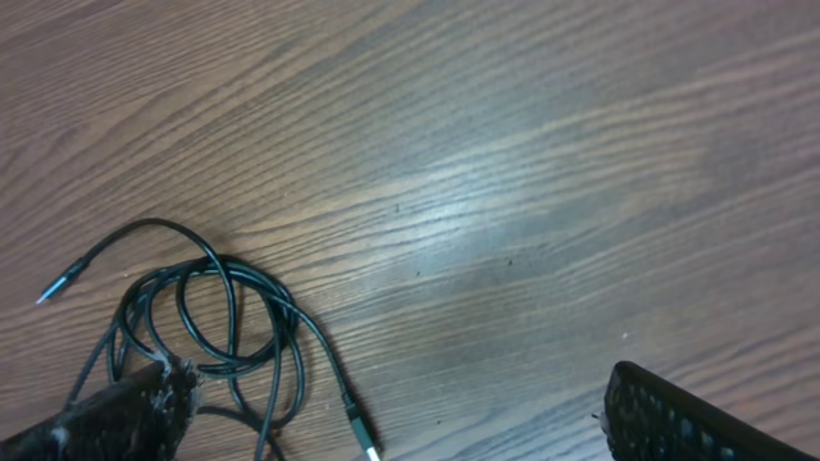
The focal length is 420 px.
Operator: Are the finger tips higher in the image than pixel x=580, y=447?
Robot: yes
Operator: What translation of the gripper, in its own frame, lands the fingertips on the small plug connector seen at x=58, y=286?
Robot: left: 25.7 centimetres, down: 9.3 centimetres, forward: 18.4 centimetres
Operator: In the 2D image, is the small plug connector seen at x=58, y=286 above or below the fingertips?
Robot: above
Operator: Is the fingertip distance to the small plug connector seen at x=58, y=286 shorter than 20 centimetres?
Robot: no
